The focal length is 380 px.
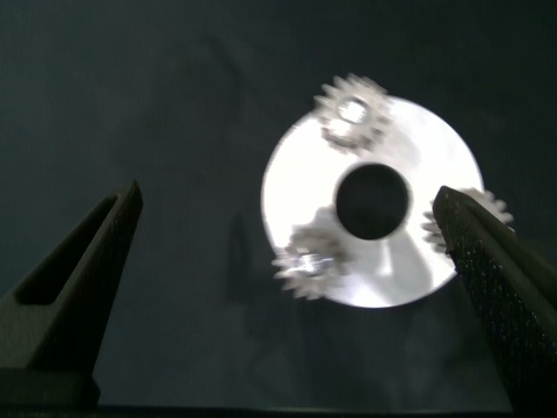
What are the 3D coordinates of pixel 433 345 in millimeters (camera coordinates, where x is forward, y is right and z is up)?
(248, 99, -88)

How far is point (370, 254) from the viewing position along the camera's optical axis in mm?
243

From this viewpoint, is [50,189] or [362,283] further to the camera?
[50,189]

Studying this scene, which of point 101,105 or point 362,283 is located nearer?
point 362,283

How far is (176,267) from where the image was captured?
0.862 feet

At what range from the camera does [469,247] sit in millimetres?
106

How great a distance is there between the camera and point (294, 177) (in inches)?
9.70

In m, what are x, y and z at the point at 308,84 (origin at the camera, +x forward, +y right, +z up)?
(0.254, 0.019, 0.084)

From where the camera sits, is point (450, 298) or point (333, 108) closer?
point (333, 108)

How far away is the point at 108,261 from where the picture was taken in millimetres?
95

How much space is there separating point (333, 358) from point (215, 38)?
23.3 centimetres

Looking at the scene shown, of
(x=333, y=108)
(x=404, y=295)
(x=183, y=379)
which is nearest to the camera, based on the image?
(x=333, y=108)

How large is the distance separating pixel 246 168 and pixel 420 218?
0.384 feet

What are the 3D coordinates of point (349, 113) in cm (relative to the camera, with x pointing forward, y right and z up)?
(21.9, 4.1, 5.5)

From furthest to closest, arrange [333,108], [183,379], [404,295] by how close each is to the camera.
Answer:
[183,379]
[404,295]
[333,108]

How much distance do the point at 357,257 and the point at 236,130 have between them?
117 mm

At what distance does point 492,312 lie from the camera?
9.6 cm

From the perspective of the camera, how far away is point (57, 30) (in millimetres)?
270

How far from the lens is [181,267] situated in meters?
0.262

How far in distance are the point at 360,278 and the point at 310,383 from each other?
0.264ft

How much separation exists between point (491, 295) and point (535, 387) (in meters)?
0.022

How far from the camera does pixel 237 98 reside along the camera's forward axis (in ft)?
0.847

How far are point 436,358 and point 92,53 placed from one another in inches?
12.56
